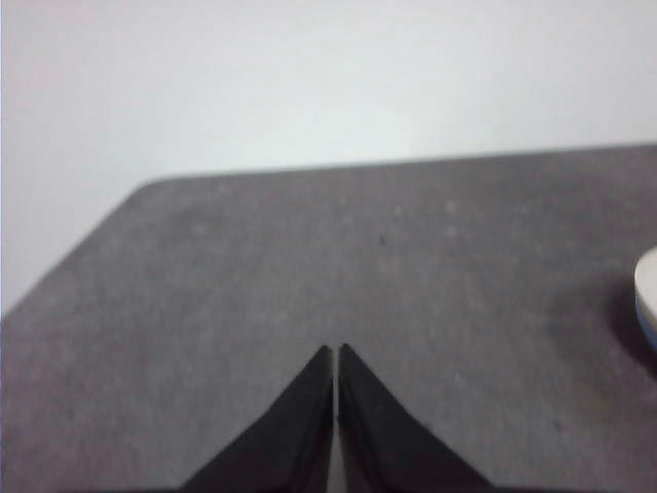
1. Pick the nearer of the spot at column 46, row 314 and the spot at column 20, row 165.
the spot at column 46, row 314
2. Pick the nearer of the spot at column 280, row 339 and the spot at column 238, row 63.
the spot at column 280, row 339
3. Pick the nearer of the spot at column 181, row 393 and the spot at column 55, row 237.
the spot at column 181, row 393
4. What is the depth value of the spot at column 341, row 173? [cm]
approx. 69.9 cm
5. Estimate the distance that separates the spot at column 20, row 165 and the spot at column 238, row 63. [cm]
approx. 37.0 cm
